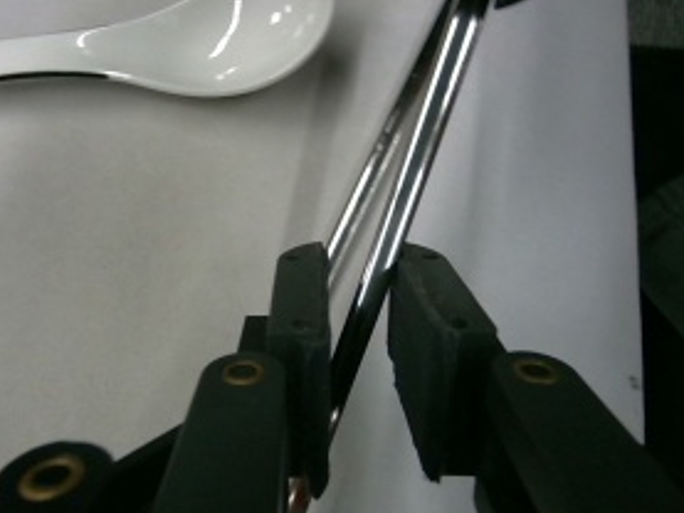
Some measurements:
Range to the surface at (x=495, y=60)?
166 mm from the camera.

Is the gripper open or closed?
The gripper is partly open, with its jaws on either side of a shiny metal rod.

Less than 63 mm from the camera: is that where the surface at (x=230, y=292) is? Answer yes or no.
No.

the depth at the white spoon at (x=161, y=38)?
Maybe 153 mm.

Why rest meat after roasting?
Resting lets the juices settle, so less liquid runs out when the meat is cut.

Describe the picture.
A black two-fingered gripper reaches toward a long, shiny metal object on a pale surface, with part of a glossy white spoon at the top left.

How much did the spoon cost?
I can't tell the spoon's price from the photo.

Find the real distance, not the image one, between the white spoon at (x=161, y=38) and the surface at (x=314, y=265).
About 101 mm.

